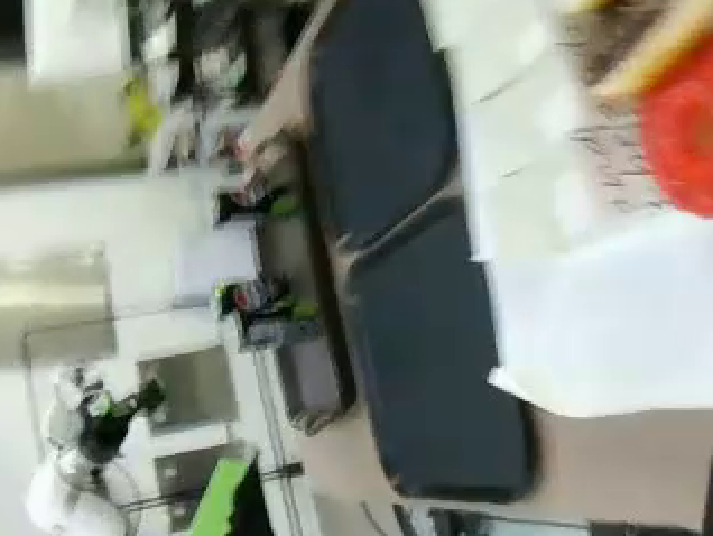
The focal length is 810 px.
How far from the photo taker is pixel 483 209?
568mm

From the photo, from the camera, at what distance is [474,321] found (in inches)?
26.64

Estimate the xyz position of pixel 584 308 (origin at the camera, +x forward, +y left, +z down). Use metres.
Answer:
(0.493, -0.142, 0.026)

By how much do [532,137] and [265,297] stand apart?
0.687 meters

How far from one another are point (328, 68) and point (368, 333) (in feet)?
0.993

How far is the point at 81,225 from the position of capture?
4.447 m

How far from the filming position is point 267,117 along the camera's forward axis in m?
1.177

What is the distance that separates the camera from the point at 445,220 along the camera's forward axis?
2.313 feet

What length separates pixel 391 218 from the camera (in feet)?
2.631

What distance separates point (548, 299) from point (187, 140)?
357.5 cm

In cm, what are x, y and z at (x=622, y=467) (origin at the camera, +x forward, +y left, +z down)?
(52.0, -17.8, 13.7)

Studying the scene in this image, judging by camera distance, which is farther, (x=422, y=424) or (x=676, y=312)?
(x=422, y=424)

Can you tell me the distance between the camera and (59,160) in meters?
4.442

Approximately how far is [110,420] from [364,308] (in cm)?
50.1

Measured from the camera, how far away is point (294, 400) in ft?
3.927

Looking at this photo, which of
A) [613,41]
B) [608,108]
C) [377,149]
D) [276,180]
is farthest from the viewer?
[276,180]

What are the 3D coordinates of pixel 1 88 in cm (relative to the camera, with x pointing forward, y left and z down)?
(435.1, 208.8, -100.9)

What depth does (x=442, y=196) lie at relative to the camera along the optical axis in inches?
27.54

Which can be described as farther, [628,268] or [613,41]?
[628,268]

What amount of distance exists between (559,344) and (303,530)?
443.7 centimetres

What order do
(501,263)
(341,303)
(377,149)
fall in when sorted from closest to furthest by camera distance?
(501,263) → (377,149) → (341,303)

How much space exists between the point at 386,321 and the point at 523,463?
26.8 cm
